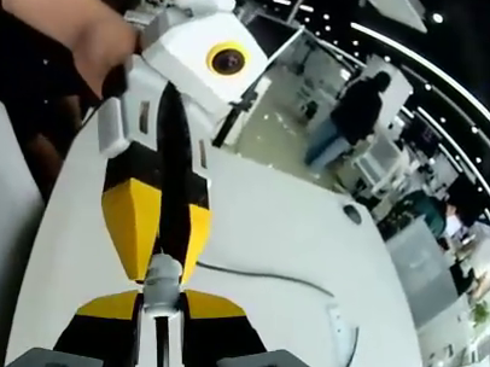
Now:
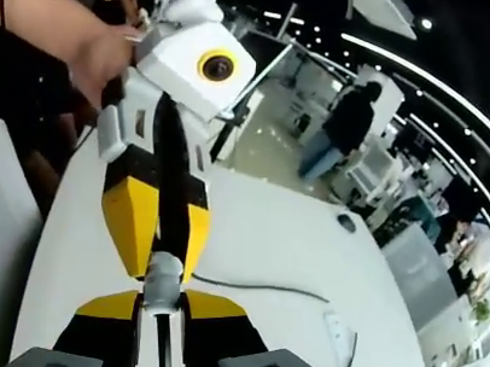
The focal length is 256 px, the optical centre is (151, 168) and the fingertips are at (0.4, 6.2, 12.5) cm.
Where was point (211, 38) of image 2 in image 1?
[222, 29]
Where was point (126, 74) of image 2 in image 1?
[129, 62]
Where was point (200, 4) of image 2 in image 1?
out of view
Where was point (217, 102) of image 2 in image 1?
[226, 96]
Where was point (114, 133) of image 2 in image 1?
[116, 128]
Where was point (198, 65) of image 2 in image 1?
[207, 58]
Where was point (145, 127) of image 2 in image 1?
[149, 121]
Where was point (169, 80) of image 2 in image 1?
[176, 70]
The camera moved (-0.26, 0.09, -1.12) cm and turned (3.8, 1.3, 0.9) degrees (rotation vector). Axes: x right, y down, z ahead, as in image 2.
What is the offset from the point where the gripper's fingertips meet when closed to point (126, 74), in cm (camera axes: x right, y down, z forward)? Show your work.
In image 1: (129, 62)
Lens distortion: small
With the camera's turn undone = (129, 62) rotated by (-3.8, -1.3, -0.9) degrees = (122, 82)
Shift in y = 82 − 74 = 8 px, too small to triangulate
Depth ≈ 17.2 cm
Right of the camera ≈ -1.8 cm
Down from the camera ≈ -6.7 cm
Offset = (right, down, depth) − fingertips = (-1.8, -6.7, 17.2) − (0.4, 6.2, 12.5) = (-2.2, -12.9, 4.7) cm
Between the fingers? no
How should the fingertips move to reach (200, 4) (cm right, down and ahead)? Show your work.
In image 1: out of view, so can't triangulate
Depth ≈ 14.6 cm
Right of the camera ≈ 3.3 cm
Down from the camera ≈ -11.2 cm
Offset = (right, down, depth) − fingertips = (3.3, -11.2, 14.6) − (0.4, 6.2, 12.5) = (2.9, -17.4, 2.1) cm
Between the fingers? no
